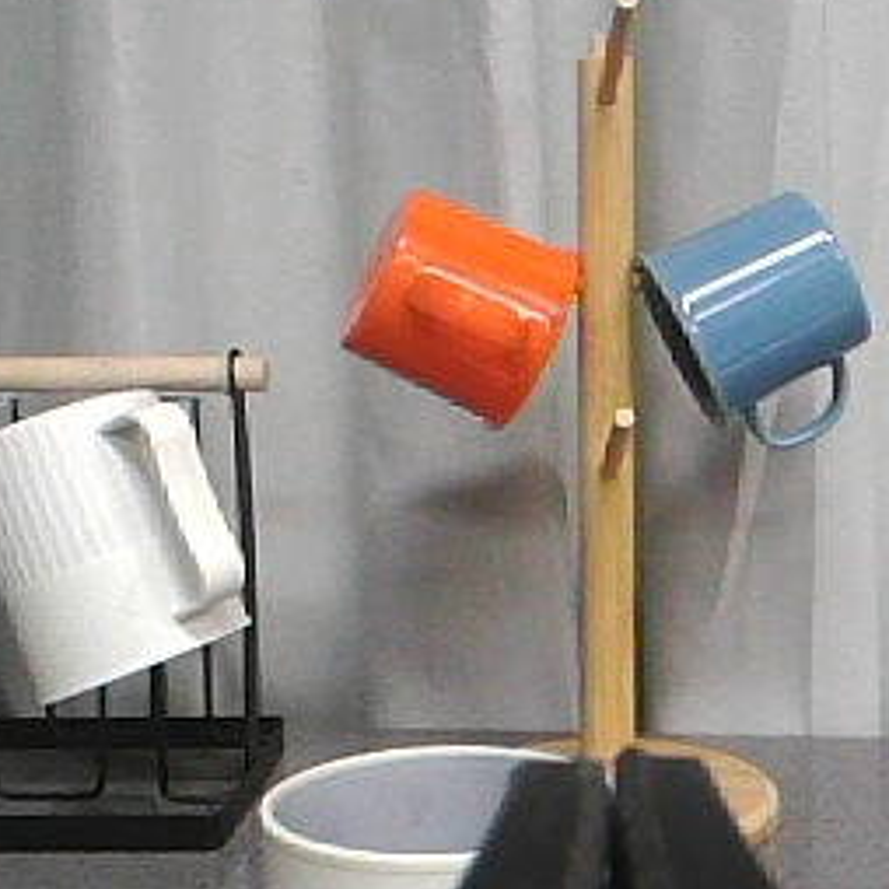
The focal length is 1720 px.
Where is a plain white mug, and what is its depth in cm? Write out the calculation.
Location: (99, 526)
Endpoints: (55, 411), (150, 663)
Apparent size = √((150 − 55)² + (663 − 411)²) = 269 px
True size ≈ 9.8 cm
Distance = focal length × true size / apparent size = 1720 × 9.8 / 269 = 62.7 cm
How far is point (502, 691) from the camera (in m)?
0.810
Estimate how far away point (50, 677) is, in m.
0.629
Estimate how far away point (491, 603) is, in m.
0.802
